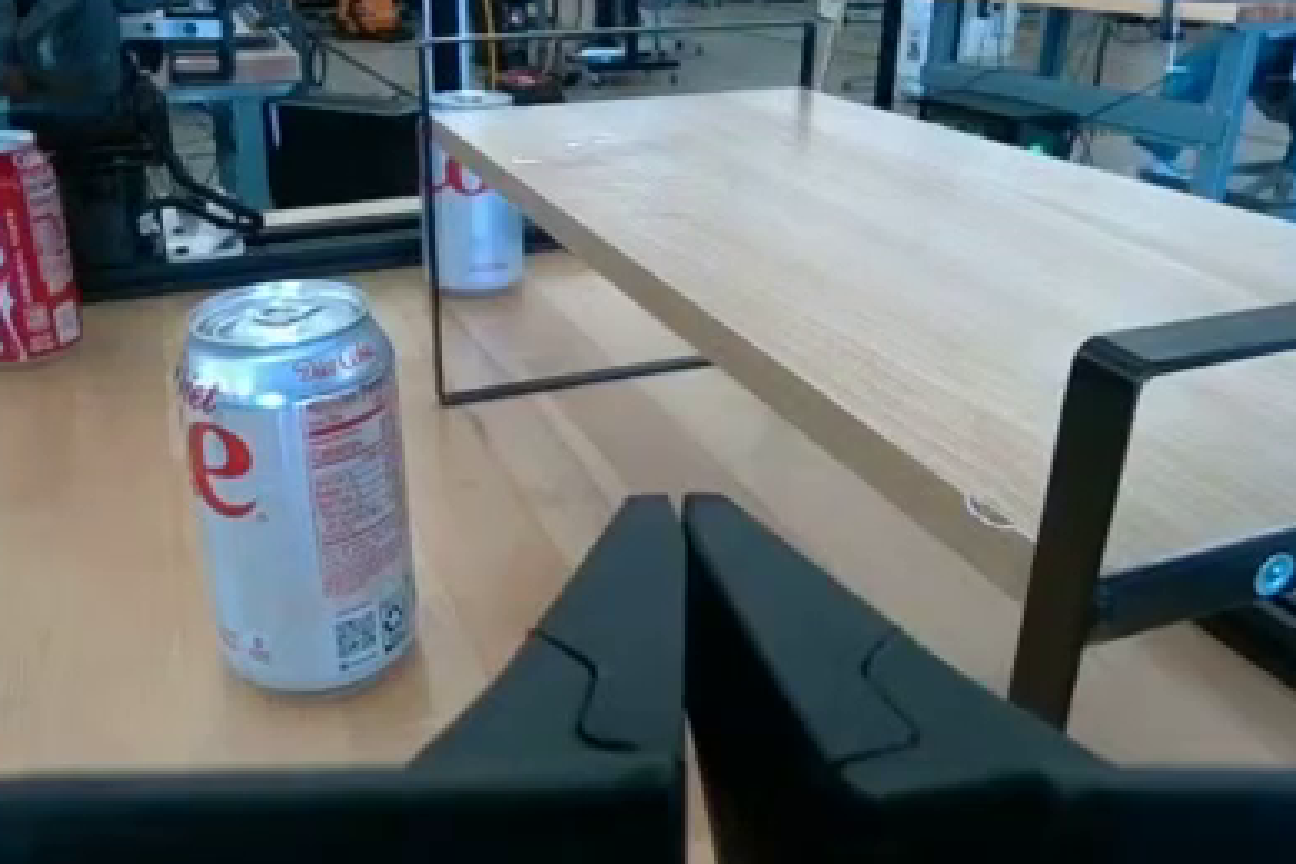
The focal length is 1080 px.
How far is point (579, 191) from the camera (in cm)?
36.0
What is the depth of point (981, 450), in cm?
18.5
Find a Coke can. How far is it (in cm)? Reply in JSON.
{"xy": [284, 370], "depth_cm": 30.0}
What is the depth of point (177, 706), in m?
0.34
